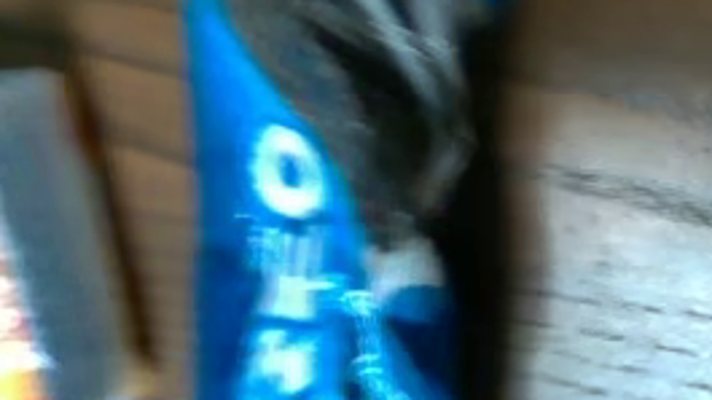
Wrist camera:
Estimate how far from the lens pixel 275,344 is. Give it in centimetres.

12.5 cm

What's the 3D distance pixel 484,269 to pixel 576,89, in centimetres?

3.5 cm

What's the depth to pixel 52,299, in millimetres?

178 mm

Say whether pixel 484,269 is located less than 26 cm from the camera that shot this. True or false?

true

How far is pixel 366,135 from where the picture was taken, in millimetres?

107 mm

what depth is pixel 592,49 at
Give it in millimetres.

118 mm

